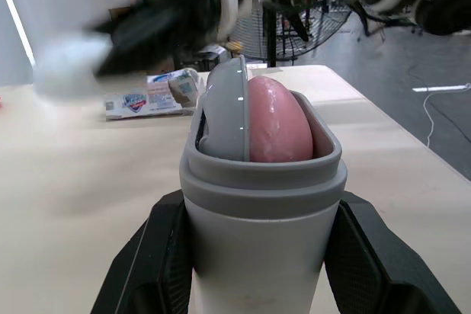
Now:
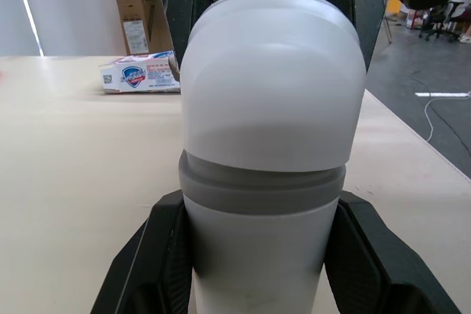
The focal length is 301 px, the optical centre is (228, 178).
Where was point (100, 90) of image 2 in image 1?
[102, 117]
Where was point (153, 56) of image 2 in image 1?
[153, 79]
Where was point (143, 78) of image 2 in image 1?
[144, 102]
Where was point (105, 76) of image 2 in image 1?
[107, 103]
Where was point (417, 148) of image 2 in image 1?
[422, 157]
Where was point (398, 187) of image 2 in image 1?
[408, 203]
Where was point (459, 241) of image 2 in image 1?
out of view
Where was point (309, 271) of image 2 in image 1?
on the gripper
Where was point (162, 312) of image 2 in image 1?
on the gripper
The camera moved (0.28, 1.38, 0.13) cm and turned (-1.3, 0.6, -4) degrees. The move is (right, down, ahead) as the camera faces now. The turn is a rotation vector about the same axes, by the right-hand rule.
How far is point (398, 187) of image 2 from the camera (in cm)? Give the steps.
Match in image 1: (408, 203)
Lens distortion: small
With the camera's turn undone = (408, 203) rotated by (1.3, -0.6, 4) degrees = (401, 208)
Shift in y = 208 − 187 = 21 px
Pixels from centre = 208 − 178 = 30 px
Depth = (focal length × move down − pixels from centre × move ahead) ÷ shift = (301 × 1.38 − 30 × 0.13) ÷ 21 = (415.38 − 3.9) ÷ 21 = 411.48 ÷ 21 = 19.6 cm
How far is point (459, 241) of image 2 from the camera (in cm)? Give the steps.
Match in image 1: out of view, so can't triangulate
Depth ≈ 14.9 cm
